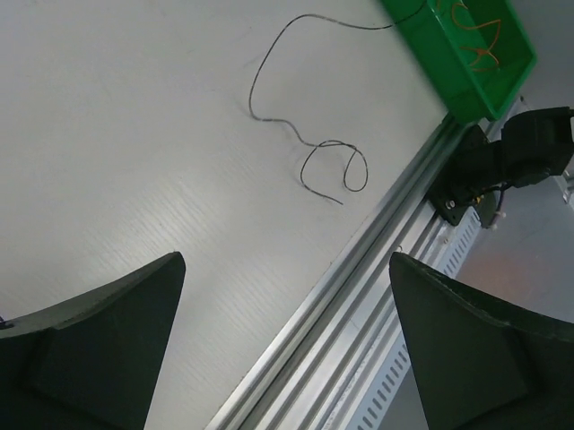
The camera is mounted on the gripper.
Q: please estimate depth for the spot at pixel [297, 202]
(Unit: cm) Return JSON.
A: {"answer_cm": 38.3}
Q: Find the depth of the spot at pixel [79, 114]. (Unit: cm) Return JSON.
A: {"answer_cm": 29.5}
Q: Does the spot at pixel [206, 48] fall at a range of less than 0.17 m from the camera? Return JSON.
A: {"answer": false}
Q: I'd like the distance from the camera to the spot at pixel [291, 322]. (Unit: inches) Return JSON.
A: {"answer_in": 14.2}
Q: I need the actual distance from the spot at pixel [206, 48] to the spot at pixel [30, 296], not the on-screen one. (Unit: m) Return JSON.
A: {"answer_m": 0.276}
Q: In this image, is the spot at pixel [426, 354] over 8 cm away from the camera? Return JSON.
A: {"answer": true}
